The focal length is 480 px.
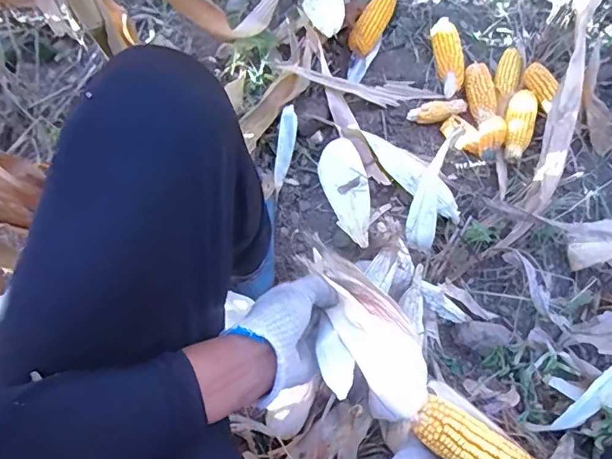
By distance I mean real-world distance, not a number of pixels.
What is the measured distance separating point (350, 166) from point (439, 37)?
334 millimetres

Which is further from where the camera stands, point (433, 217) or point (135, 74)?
point (433, 217)

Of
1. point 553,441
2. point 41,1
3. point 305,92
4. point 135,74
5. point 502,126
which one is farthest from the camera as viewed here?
point 41,1

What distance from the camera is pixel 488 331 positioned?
26.45 inches

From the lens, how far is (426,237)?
2.454 ft

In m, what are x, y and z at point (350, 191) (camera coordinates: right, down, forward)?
(0.075, -0.062, 0.799)

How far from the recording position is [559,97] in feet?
2.432

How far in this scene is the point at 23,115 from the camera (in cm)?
94.7

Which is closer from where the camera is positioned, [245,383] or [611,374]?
[245,383]

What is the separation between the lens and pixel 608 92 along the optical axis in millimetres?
876

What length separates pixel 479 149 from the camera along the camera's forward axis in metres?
0.827

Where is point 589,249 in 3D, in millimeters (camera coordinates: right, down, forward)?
(444, 31, 713)

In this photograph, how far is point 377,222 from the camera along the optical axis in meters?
0.785

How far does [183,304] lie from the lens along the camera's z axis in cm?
39.9

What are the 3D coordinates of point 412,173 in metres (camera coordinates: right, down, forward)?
(0.177, -0.092, 0.792)

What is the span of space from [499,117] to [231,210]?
606mm

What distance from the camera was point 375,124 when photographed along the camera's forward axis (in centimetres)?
86.4

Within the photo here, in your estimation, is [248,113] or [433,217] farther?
[248,113]

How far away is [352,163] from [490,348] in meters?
0.368

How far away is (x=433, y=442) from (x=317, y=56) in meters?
0.707

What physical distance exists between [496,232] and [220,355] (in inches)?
21.31

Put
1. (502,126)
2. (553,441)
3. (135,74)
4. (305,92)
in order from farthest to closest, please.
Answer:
(305,92), (502,126), (553,441), (135,74)

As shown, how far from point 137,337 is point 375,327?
204mm
